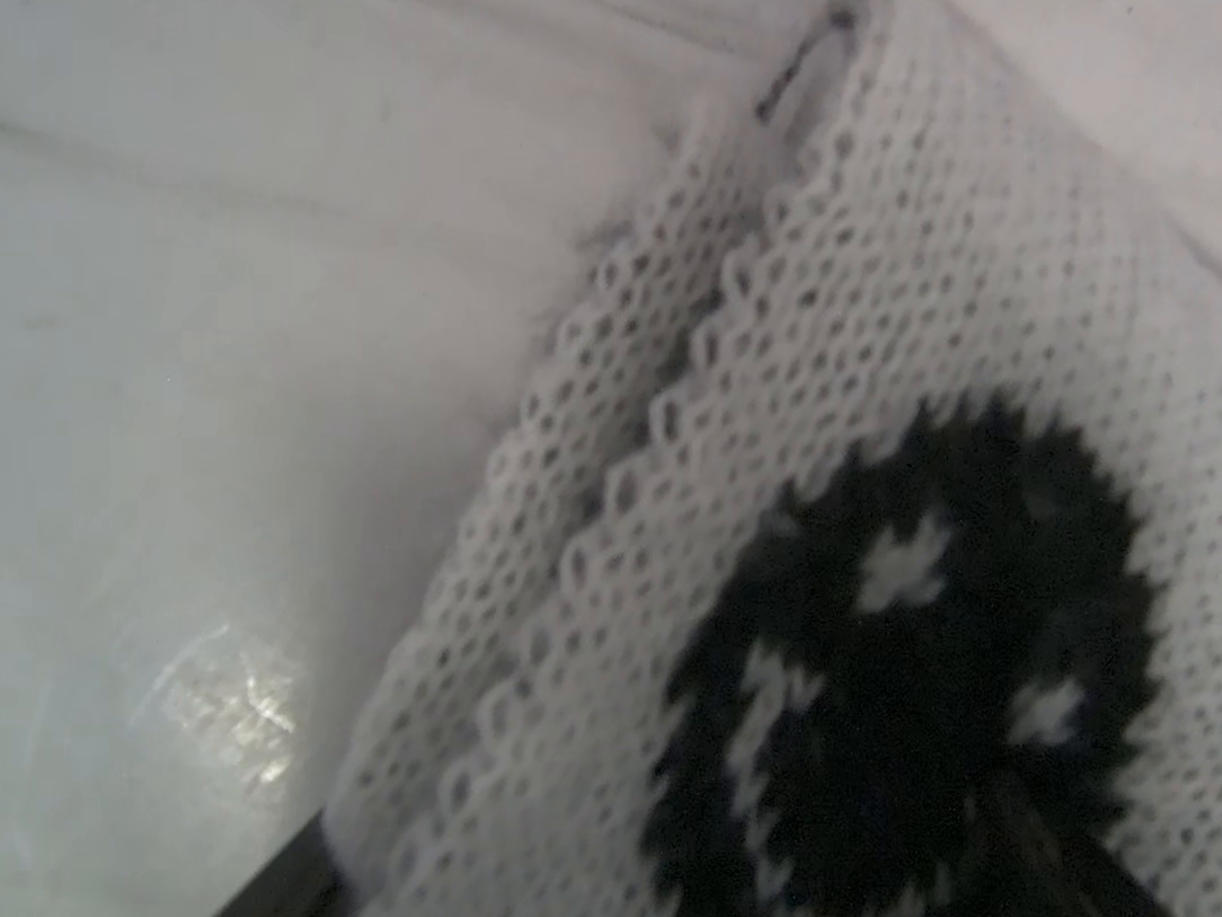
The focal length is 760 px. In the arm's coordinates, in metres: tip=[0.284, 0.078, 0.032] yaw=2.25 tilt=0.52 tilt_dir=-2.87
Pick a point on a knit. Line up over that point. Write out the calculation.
Knit: at (929, 419)
Where the gripper would land: (712, 810)
Error right in the image ≈ 0.018 m
Error up in the image ≈ 0.047 m
Image right, in the arm's axes = (cos(yaw), sin(yaw)) = (cos(2.25), sin(2.25)) = (-0.628, 0.778)
Image up, in the arm's axes = (-sin(yaw), cos(yaw)) = (-0.778, -0.628)
Move = error right × image right + error up × image up = 0.018 × (-0.628, 0.778) + 0.047 × (-0.778, -0.628) = (-0.048, -0.016) m
Target = tip + move = (0.284, 0.078) + (-0.048, -0.016) = (0.236, 0.062) m
Length of the move = √((-0.048)² + (-0.016)²) = 0.051 m
Lined up before the move (within 0.02 m)? 0.051 ≥ 0.02, so no
